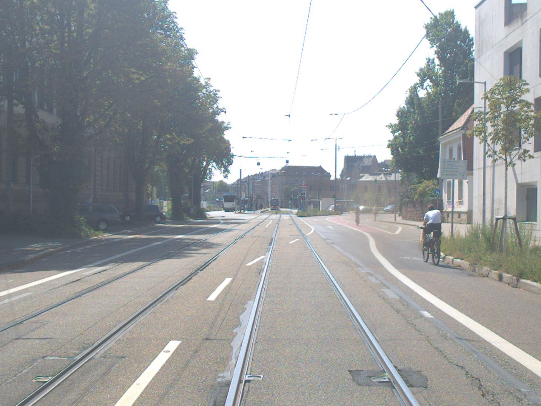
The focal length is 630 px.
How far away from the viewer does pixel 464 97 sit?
76.7m

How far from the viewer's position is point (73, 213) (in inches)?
1161

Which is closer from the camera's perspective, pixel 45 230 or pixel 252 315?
pixel 252 315

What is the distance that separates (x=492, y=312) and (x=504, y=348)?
2.67m

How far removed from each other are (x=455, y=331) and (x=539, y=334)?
1110 mm

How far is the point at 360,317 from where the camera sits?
863cm

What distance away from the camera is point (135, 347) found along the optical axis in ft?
22.8

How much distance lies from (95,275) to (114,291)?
305 centimetres

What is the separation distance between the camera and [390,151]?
76.3m

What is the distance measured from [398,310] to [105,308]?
14.4 ft

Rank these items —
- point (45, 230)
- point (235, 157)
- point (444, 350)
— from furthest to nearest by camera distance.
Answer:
point (235, 157), point (45, 230), point (444, 350)

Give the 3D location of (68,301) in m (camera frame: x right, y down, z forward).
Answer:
(-3.20, 1.50, 10.13)

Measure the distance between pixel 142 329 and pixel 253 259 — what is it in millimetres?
10028

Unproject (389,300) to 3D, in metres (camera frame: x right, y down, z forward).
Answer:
(1.95, 1.53, 10.16)

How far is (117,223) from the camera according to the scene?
36.6 m

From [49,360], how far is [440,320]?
194 inches

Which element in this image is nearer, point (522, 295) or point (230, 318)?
point (230, 318)

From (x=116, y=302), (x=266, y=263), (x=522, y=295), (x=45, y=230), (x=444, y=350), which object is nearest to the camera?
(x=444, y=350)

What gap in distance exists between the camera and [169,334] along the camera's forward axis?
25.0 feet

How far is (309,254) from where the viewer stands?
19.6m

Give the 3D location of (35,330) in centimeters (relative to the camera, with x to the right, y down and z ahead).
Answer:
(-289, 150, 786)

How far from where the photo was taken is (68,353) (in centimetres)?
676

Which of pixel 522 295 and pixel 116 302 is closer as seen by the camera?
pixel 116 302
